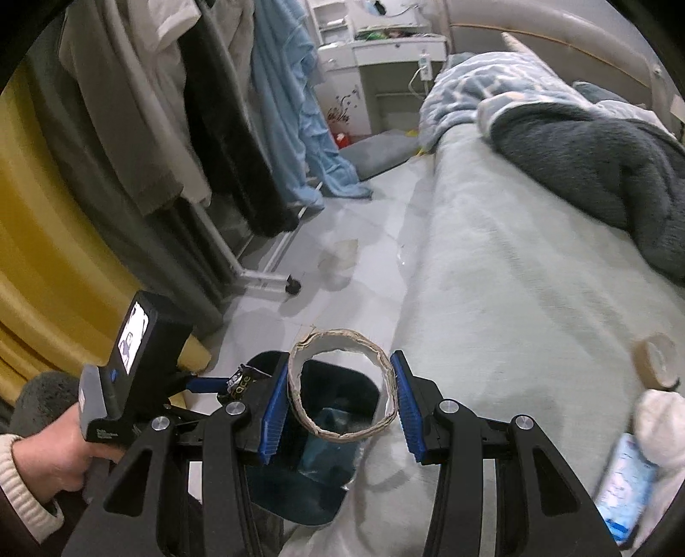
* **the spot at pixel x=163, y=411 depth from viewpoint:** 0.144 meters
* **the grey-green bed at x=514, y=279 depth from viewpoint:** 0.187 meters
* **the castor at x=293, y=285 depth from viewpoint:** 0.799 meters
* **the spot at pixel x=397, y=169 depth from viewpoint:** 1.194 meters
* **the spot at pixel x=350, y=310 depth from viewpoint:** 0.745 meters
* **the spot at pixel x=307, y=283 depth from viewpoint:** 0.845 meters
